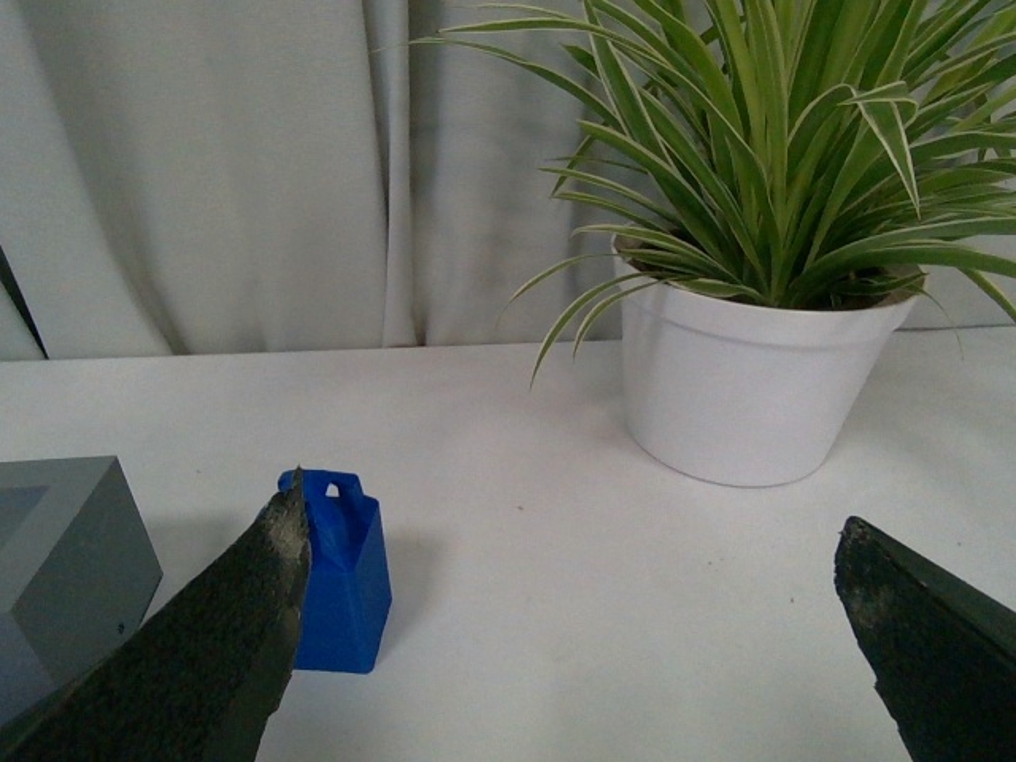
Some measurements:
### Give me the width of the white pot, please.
14.1cm

